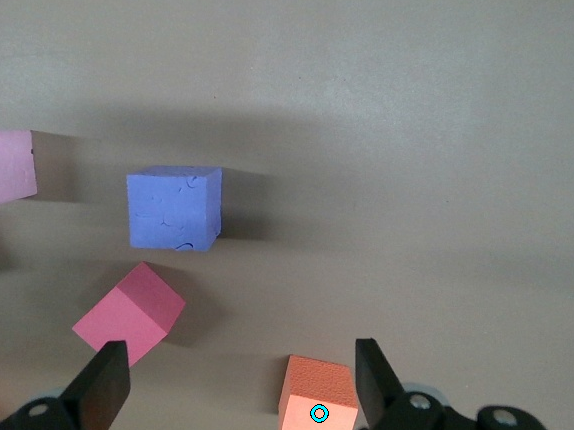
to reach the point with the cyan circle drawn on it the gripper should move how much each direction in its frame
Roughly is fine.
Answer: 6 centimeters right, 14 centimeters down, 15 centimeters forward.
